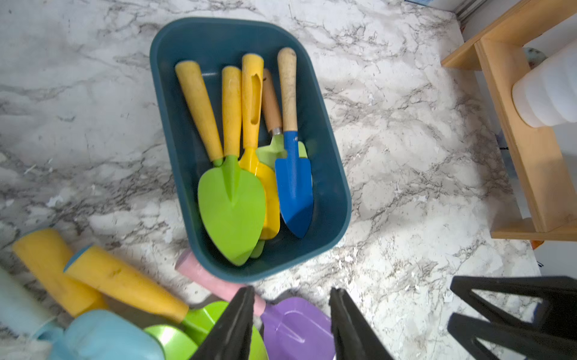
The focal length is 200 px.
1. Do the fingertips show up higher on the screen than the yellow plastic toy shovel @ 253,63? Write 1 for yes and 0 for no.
0.
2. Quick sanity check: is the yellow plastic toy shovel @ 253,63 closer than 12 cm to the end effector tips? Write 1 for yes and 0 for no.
0
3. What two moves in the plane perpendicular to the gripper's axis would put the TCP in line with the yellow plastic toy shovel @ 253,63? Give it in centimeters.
Move the gripper 4.3 cm to the left and 9.9 cm up.
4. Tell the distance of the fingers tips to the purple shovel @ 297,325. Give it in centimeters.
approx 17.1 cm
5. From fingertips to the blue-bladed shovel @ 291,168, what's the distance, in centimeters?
I'd put it at 16.6 cm.
